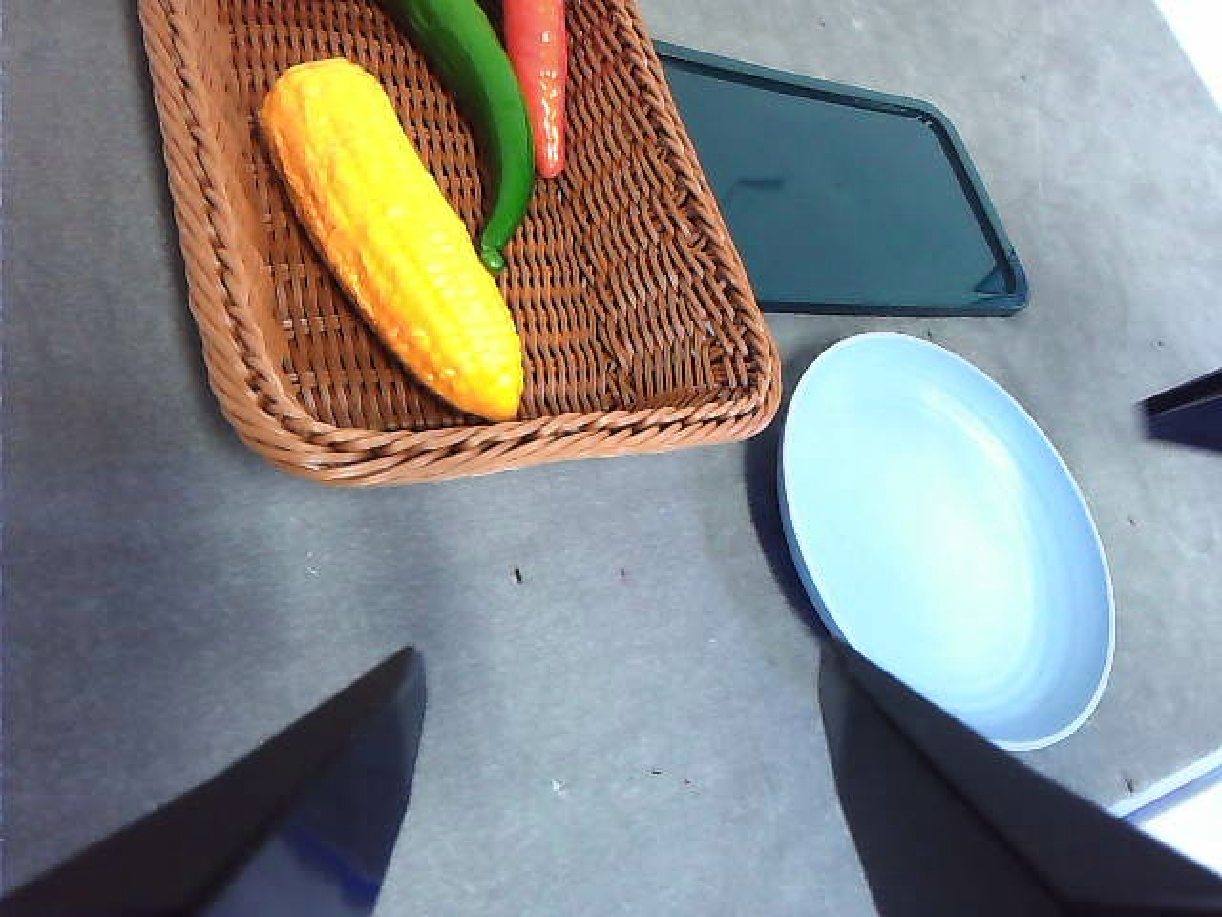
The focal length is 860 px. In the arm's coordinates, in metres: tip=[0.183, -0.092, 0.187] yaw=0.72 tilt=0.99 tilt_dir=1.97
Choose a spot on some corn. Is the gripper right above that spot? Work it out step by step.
Corn: at (392, 234)
Spot straight below the gripper: (371, 845)
Gap right in the picture ~ -0.034 m (as if seen from straight overhead; perspective puts the point's pixel right of the landing spot)
Gap up in the picture ~ 0.169 m
Picture right, in the arm's axes = (cos(yaw), sin(yaw)) = (cos(0.72), sin(0.72)) = (0.752, 0.659)
Picture up, in the arm's axes = (-sin(yaw), cos(yaw)) = (-0.659, 0.752)
Move = gap right * picture right + gap up * picture up = -0.034 * (0.752, 0.659) + 0.169 * (-0.659, 0.752) = (-0.137, 0.105) m
Target = tip + move = (0.183, -0.092) + (-0.137, 0.105) = (0.046, 0.013) m
Length of the move = sqrt((-0.137)**2 + 0.105**2) = 0.173 m
Lined up (within 0.02 m)? 0.173 >= 0.02, so no
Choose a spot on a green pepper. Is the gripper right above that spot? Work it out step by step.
Green pepper: at (468, 98)
Spot straight below the gripper: (371, 845)
Gap right in the picture ~ -0.013 m (as if seen from straight overhead; perspective puts the point's pixel right of the landing spot)
Gap up in the picture ~ 0.278 m
Picture right, in the arm's axes = (cos(yaw), sin(yaw)) = (cos(0.72), sin(0.72)) = (0.752, 0.659)
Picture up, in the arm's axes = (-sin(yaw), cos(yaw)) = (-0.659, 0.752)
Move = gap right * picture right + gap up * picture up = -0.013 * (0.752, 0.659) + 0.278 * (-0.659, 0.752) = (-0.193, 0.200) m
Target = tip + move = (0.183, -0.092) + (-0.193, 0.200) = (-0.010, 0.108) m
Length of the move = sqrt((-0.193)**2 + 0.200**2) = 0.278 m
Lined up (within 0.02 m)? 0.278 >= 0.02, so no
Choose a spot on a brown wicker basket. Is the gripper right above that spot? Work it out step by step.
Brown wicker basket: at (231, 325)
Spot straight below the gripper: (371, 845)
Gap right in the picture ~ -0.070 m
Gap up in the picture ~ 0.113 m
Picture right, in the arm's axes = (cos(yaw), sin(yaw)) = (cos(0.72), sin(0.72)) = (0.752, 0.659)
Picture up, in the arm's axes = (-sin(yaw), cos(yaw)) = (-0.659, 0.752)
Move = gap right * picture right + gap up * picture up = -0.070 * (0.752, 0.659) + 0.113 * (-0.659, 0.752) = (-0.127, 0.039) m
Target = tip + move = (0.183, -0.092) + (-0.127, 0.039) = (0.056, -0.053) m
Length of the move = sqrt((-0.127)**2 + 0.039**2) = 0.133 m
Lined up (within 0.02 m)? 0.133 >= 0.02, so no
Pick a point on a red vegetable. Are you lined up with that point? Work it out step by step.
Red vegetable: at (539, 79)
Spot straight below the gripper: (371, 845)
Gap right in the picture ~ 0.013 m
Gap up in the picture ~ 0.292 m
Picture right, in the arm's axes = (cos(yaw), sin(yaw)) = (cos(0.72), sin(0.72)) = (0.752, 0.659)
Picture up, in the arm's axes = (-sin(yaw), cos(yaw)) = (-0.659, 0.752)
Move = gap right * picture right + gap up * picture up = 0.013 * (0.752, 0.659) + 0.292 * (-0.659, 0.752) = (-0.183, 0.228) m
Target = tip + move = (0.183, -0.092) + (-0.183, 0.228) = (0.000, 0.136) m
Length of the move = sqrt((-0.183)**2 + 0.228**2) = 0.292 m
Lined up (within 0.02 m)? 0.292 >= 0.02, so no
